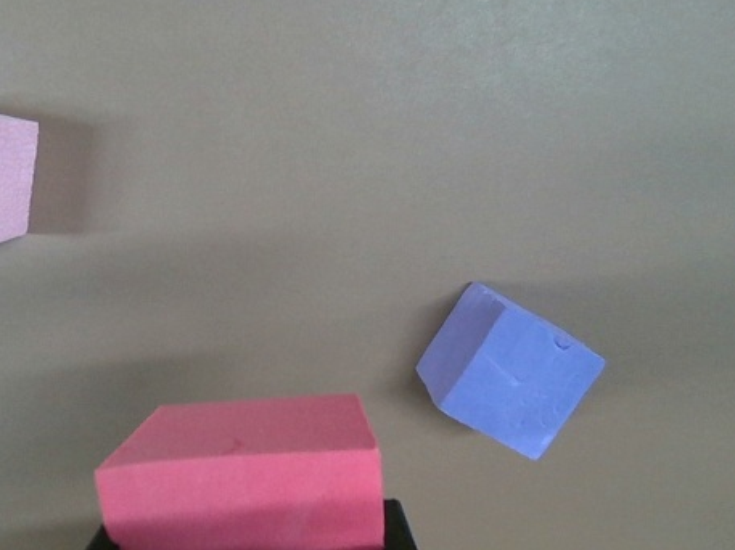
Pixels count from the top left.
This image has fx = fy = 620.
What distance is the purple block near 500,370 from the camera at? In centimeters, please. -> about 29.8 cm
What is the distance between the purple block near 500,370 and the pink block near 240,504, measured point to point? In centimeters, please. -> about 20.1 cm
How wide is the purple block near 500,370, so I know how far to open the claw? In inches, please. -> about 3.0 in
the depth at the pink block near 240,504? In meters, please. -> about 0.129 m
